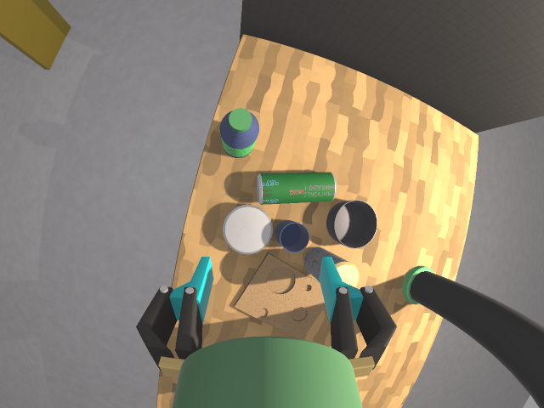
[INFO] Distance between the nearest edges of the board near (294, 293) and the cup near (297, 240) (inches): 0.9
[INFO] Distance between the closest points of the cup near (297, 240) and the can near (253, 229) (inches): 0.3
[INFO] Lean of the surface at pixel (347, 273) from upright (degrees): 90
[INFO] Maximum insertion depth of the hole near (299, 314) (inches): 0.2
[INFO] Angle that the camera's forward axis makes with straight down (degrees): 8
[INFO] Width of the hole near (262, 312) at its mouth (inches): 0.8
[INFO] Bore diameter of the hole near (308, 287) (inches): 0.5
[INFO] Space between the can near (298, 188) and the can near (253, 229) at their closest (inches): 0.2
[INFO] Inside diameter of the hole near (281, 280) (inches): 2.1
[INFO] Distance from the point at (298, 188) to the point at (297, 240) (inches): 4.2
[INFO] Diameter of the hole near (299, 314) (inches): 1.3
